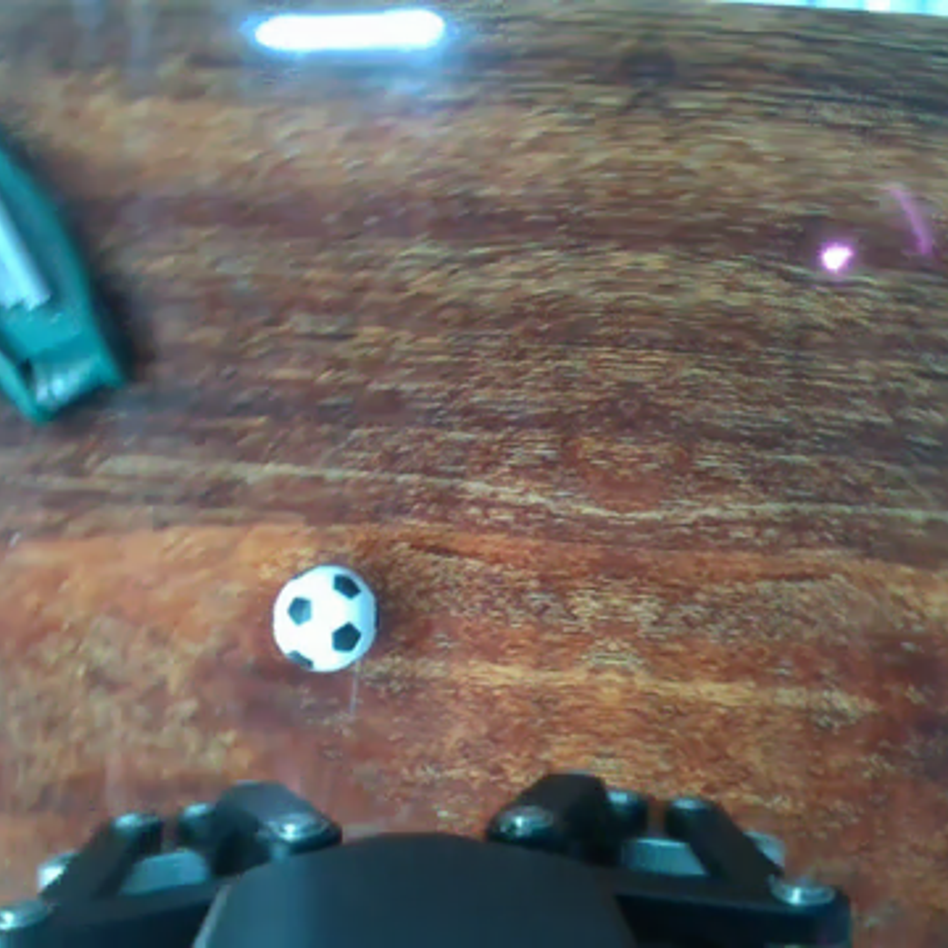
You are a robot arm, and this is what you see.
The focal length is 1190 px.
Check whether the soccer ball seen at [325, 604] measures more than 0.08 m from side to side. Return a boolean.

False

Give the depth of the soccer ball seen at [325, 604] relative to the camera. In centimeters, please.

The depth is 39 cm.

